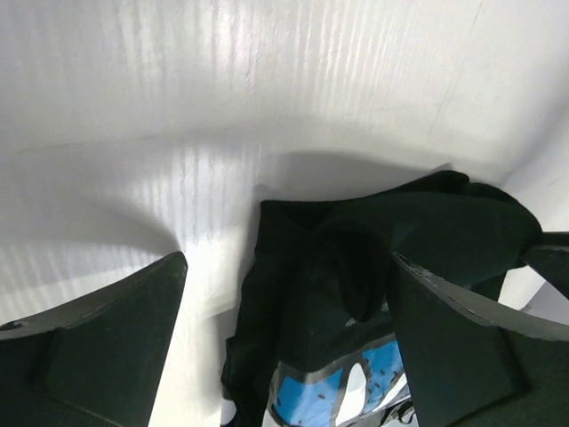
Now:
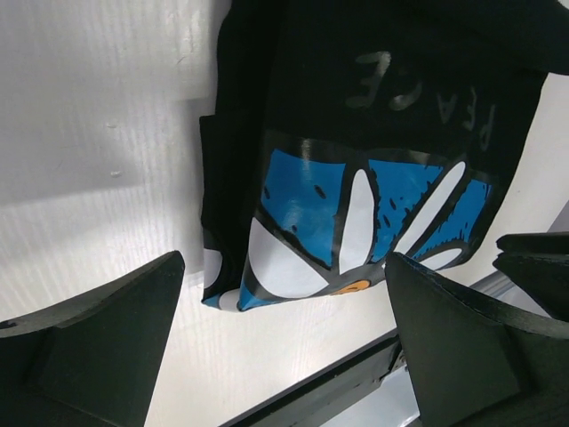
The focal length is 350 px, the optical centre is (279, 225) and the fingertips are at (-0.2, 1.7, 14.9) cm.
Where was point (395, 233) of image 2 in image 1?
[384, 391]
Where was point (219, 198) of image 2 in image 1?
[237, 376]
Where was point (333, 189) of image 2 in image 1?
[332, 388]
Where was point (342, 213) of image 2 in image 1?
[340, 398]
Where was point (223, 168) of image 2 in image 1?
[242, 363]
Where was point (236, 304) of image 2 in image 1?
out of view
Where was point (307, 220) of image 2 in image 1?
[310, 414]
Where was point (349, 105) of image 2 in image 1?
[348, 325]
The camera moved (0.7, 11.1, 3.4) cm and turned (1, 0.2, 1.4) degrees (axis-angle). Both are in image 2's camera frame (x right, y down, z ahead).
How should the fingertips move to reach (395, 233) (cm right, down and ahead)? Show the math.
Match in image 1: (384, 391)
Lens distortion: small
Without the rotation = (384, 391) rotated by (-1, -0.2, -1.4) degrees = (388, 396)
Parallax in y = 396 - 233 = 163 px
Pixels from centre = 396 - 225 = 171 px
Depth = (focal length × move down - pixels from centre × move ahead) / parallax = (350 × 11.1 - 171 × 3.4) / 163 = (3885 - 581.4) / 163 = 3303.6 / 163 = 20.3 cm
Right of the camera = (x - centre x) × depth / focal length = (395 - 279) × 20.3 / 350 = 6.7 cm
Down from the camera = (y - centre y) × depth / focal length = (233 - 225) × 20.3 / 350 = 0.5 cm
From the fingertips = (right, down, depth) - fingertips = (6.7, 0.5, 20.3) - (-0.2, 1.7, 14.9) = (6.9, -1.2, 5.4) cm
Would the fingertips close on that exact spot? no
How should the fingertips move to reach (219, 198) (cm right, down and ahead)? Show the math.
Match in image 1: (237, 376)
Lens distortion: small
Without the rotation = (237, 376) rotated by (-1, -0.2, -1.4) degrees = (239, 384)
Parallax in y = 384 - 198 = 186 px
Pixels from centre = 384 - 225 = 159 px
Depth = (focal length × move down - pixels from centre × move ahead) / parallax = (350 × 11.1 - 159 × 3.4) / 186 = (3885 - 540.6) / 186 = 3344.4 / 186 = 18.0 cm
Right of the camera = (x - centre x) × depth / focal length = (219 - 279) × 18.0 / 350 = -3.1 cm
Down from the camera = (y - centre y) × depth / focal length = (198 - 225) × 18.0 / 350 = -1.4 cm
From the fingertips = (right, down, depth) - fingertips = (-3.1, -1.4, 18.0) - (-0.2, 1.7, 14.9) = (-2.9, -3.1, 3.1) cm
Would the fingertips close on that exact spot? no
